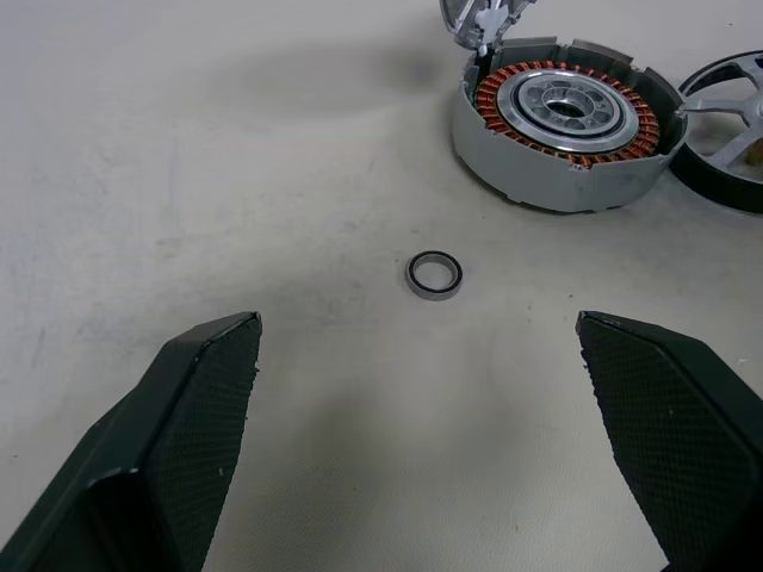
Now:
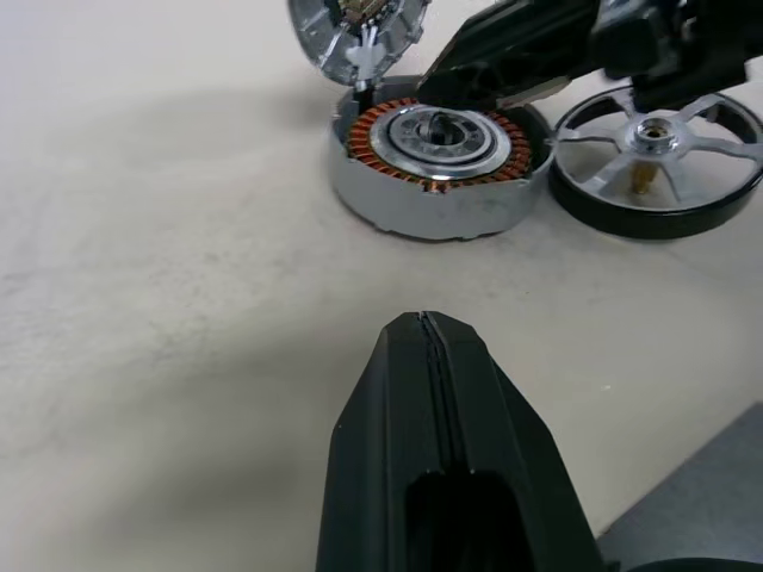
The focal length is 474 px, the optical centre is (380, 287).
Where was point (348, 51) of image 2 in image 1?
[478, 14]
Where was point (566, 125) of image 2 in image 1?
[687, 92]
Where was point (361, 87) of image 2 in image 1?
[483, 51]
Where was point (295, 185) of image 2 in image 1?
[415, 151]
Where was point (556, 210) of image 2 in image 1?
[674, 182]
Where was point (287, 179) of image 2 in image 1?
[406, 144]
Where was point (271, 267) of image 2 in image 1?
[409, 236]
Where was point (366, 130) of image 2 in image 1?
[492, 97]
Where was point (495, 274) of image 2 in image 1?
[624, 248]
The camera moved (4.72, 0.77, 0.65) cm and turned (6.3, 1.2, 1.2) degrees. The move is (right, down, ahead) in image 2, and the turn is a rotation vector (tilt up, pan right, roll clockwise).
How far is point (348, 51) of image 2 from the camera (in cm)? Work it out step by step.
In image 1: (478, 14)
Lens distortion: small
Corrected for the turn = (478, 14) rotated by (-6.3, -1.2, -1.2) degrees = (458, 79)
Shift in x = 458 - 348 = 110 px
Pixels from centre = 458 - 380 = 78 px
Depth = (focal length * move right - pixels from centre * move ahead) / shift = (474 * 4.72 - 78 * 0.65) / 110 = (2237.28 - 50.7) / 110 = 2186.58 / 110 = 19.9 cm
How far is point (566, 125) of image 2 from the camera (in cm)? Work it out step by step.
In image 1: (687, 92)
Lens distortion: small
Corrected for the turn = (687, 92) rotated by (-6.3, -1.2, -1.2) degrees = (658, 147)
Shift in x = 658 - 566 = 92 px
Pixels from centre = 658 - 380 = 278 px
Depth = (focal length * move right - pixels from centre * move ahead) / shift = (474 * 4.72 - 278 * 0.65) / 92 = (2237.28 - 180.7) / 92 = 2056.58 / 92 = 22.4 cm
